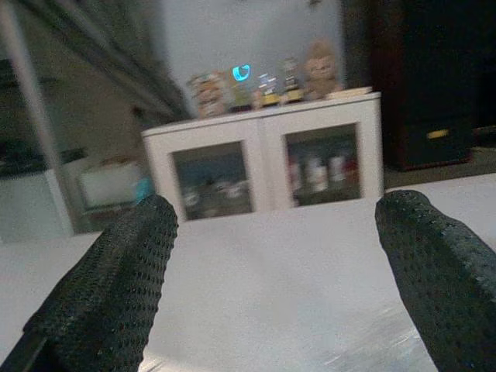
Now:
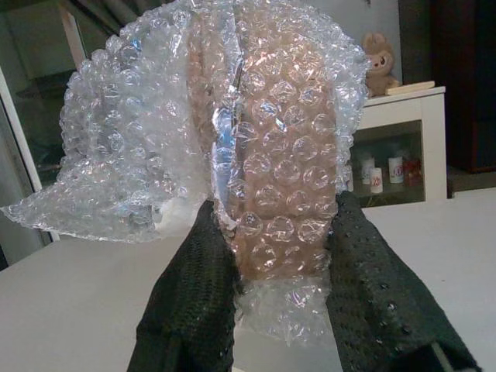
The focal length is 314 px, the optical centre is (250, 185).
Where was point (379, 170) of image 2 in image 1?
[322, 168]
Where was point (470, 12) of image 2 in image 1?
[399, 26]
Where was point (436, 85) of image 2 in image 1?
[373, 90]
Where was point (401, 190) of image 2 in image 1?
[342, 187]
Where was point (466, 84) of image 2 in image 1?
[398, 91]
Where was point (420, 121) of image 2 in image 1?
[358, 123]
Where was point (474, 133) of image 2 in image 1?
[405, 136]
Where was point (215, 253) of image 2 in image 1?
on the gripper
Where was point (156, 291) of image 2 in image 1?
on the gripper
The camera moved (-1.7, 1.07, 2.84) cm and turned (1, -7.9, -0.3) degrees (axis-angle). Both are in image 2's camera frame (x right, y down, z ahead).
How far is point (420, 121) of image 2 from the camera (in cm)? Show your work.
In image 1: (358, 123)
Lens distortion: small
With the camera's turn undone = (358, 123) rotated by (-1, 7.9, 0.3) degrees = (409, 126)
Shift in x = 409 - 420 = -11 px
Pixels from centre = 409 - 250 = 159 px
Depth = (focal length × move right - pixels from centre × move ahead) / shift = (314 × (-1.7) - 159 × 2.84) / (-11) = (-533.8 - 451.56) / (-11) = -985.36 / (-11) = 89.6 cm
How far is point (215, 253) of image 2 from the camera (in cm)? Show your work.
In image 1: it moves with the camera, so can't triangulate
Estimated depth ≈ 6.7 cm
